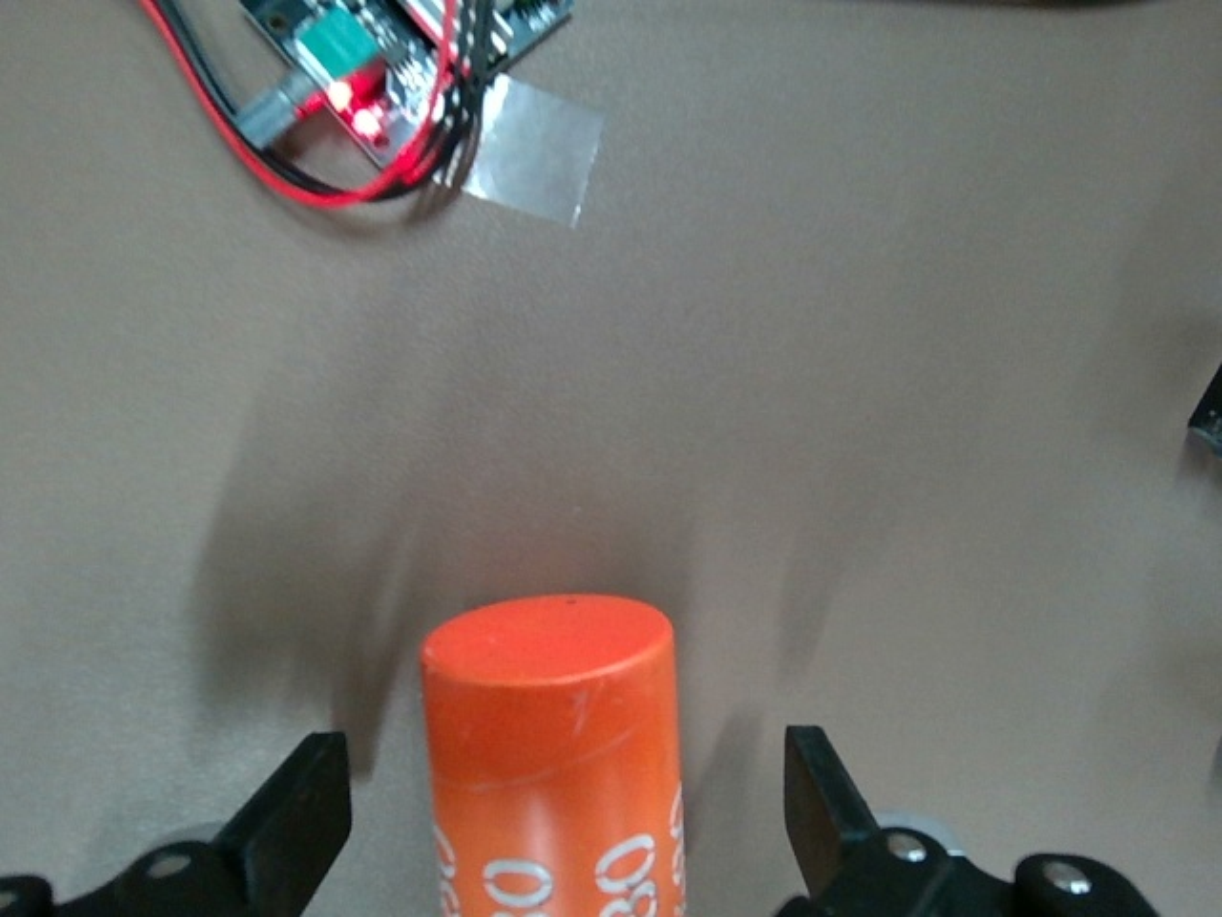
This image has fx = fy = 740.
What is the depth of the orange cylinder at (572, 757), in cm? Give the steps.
Actual size ≈ 4.3 cm
Opposite edges: (431, 765), (677, 752)
Size in pixels = √((677 − 431)² + (765 − 752)²) = 246 px
Depth = focal length × actual size / size in pixels = 740 × 4.3 / 246 = 12.9 cm
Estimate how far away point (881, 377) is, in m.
0.169
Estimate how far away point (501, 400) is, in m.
0.151
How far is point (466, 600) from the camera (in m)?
0.154
